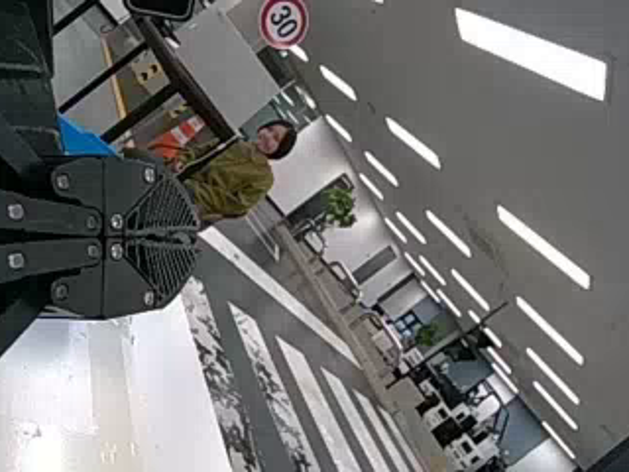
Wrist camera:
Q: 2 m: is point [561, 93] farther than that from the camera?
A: Yes.
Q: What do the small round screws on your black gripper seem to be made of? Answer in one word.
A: Metal
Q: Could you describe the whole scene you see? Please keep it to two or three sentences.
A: The view is tilted sideways and shows a large indoor space with rows of bright ceiling lights and a dark floor marked with white stripes like a crosswalk. A person in an olive-coloured jacket and a dark hat is near the gripper, with a round traffic sign above them. Green plants, railings and some white and dark equipment can be seen farther back.
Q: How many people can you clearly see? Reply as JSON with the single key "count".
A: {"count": 1}
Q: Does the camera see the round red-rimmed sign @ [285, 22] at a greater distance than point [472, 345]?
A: No.
